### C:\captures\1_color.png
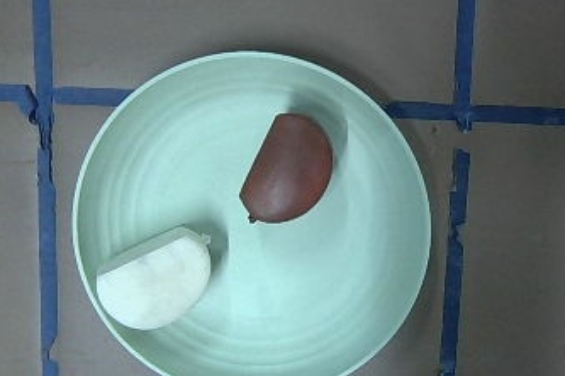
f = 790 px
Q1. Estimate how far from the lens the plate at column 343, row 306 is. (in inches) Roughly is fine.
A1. From the viewpoint of this photo, the plate at column 343, row 306 is 19 inches away.

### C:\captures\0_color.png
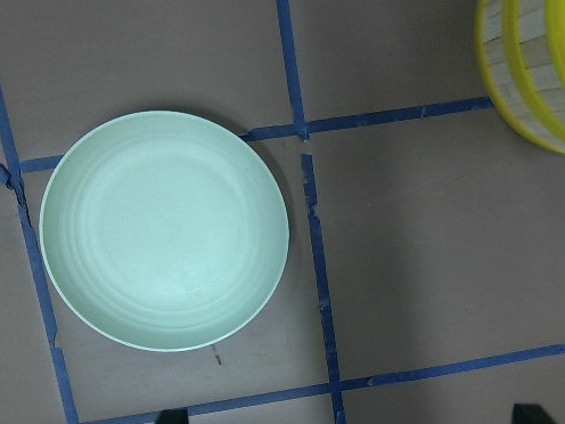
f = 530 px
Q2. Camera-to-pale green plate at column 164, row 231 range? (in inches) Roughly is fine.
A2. The depth of the pale green plate at column 164, row 231 is 18 inches.

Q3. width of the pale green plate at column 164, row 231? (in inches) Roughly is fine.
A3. Side to side, the width of the pale green plate at column 164, row 231 is about 8 inches.

